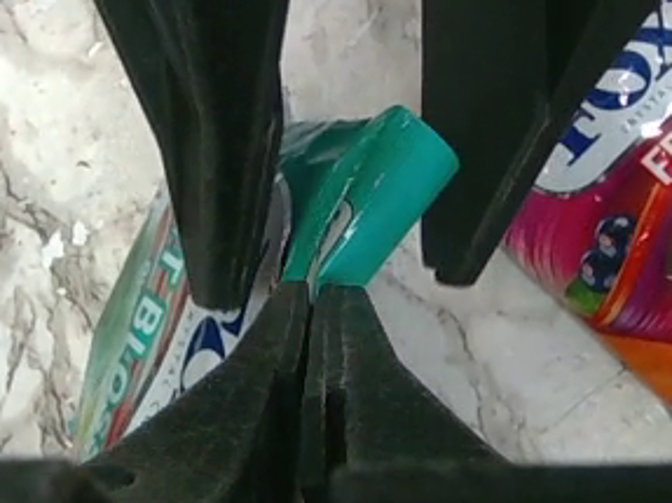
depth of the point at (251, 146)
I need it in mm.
128
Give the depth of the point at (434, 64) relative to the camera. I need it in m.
0.170
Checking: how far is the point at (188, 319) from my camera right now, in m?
0.172
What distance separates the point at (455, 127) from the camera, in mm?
165
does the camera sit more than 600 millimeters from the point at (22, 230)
Nope
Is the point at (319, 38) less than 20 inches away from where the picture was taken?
Yep
